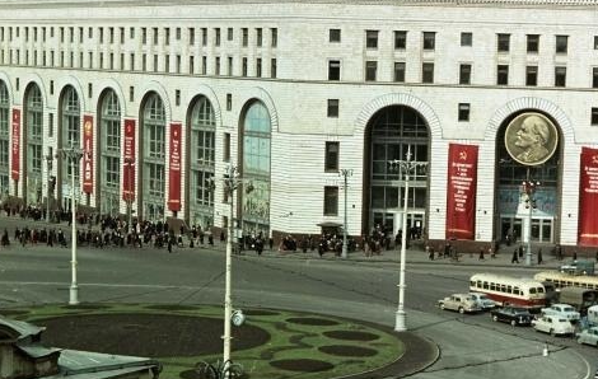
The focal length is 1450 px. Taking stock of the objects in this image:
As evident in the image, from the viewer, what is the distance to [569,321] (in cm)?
5942

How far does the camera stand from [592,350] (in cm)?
5640

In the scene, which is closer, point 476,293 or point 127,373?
point 127,373

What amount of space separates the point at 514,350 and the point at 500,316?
6.18 meters

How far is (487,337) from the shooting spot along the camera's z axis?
58.0 m

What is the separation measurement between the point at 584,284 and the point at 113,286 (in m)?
21.7

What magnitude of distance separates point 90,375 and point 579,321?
3413cm

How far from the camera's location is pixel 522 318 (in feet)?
200

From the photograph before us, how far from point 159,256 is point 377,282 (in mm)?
13779

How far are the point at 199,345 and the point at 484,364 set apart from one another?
34.4 feet

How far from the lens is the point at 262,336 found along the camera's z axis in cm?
5637

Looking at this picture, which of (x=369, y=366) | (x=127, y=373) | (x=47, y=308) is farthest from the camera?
(x=47, y=308)

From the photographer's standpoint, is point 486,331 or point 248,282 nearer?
point 486,331

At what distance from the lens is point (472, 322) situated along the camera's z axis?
61.4 metres

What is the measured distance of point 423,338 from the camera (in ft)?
188

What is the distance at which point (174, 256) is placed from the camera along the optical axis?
3117 inches

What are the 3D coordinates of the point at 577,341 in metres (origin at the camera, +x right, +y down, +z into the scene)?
(11.16, 6.11, 57.98)

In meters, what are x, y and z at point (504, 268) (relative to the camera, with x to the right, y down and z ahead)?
(10.94, 4.24, 77.01)

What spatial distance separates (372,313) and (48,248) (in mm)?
22991

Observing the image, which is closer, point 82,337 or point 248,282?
point 82,337

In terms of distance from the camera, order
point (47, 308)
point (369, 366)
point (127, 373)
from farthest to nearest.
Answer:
point (47, 308) → point (369, 366) → point (127, 373)

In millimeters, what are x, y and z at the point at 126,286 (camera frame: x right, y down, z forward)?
(-7979, 4512, 67768)

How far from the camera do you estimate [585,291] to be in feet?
212
